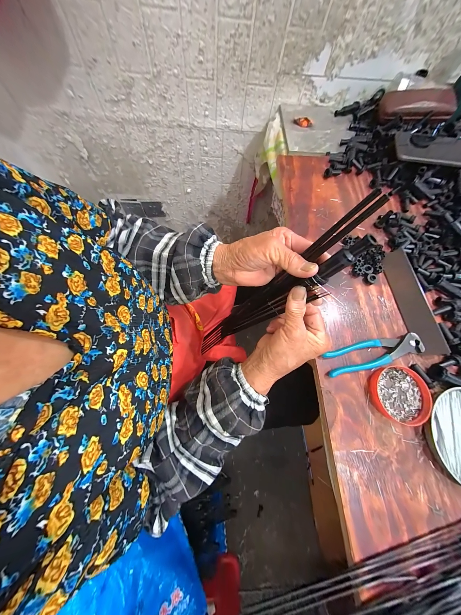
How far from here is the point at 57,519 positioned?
0.417ft

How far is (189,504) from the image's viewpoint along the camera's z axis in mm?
683

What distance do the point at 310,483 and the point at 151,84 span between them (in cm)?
156.7

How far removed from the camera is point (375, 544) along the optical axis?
0.791ft

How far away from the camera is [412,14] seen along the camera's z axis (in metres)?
0.424

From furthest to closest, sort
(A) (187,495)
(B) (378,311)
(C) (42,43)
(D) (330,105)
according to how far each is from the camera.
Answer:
1. (D) (330,105)
2. (C) (42,43)
3. (B) (378,311)
4. (A) (187,495)

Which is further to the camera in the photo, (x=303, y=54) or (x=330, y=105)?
(x=330, y=105)

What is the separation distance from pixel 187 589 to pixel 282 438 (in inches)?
23.26

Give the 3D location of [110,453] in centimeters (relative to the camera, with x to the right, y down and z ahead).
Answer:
(-10.3, 12.5, 16.6)

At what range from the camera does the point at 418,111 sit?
1.519 feet

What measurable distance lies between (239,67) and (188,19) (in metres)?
0.135

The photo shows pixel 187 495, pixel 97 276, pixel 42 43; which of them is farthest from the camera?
pixel 42 43

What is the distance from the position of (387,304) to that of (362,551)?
0.348 metres

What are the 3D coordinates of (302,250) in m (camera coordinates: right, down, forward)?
(0.084, -0.067, 0.226)

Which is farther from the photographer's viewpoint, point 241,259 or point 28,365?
point 241,259

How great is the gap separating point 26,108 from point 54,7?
10.37 inches

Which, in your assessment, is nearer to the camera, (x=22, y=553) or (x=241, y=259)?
(x=22, y=553)

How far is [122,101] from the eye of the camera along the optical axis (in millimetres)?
537

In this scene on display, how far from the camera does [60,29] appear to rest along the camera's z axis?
1.382ft

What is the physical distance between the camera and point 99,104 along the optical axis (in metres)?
0.541

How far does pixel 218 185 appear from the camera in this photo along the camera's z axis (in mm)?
800

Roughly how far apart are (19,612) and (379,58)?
3.343 ft

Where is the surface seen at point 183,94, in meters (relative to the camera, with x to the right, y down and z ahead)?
(-0.130, -0.588, 0.535)
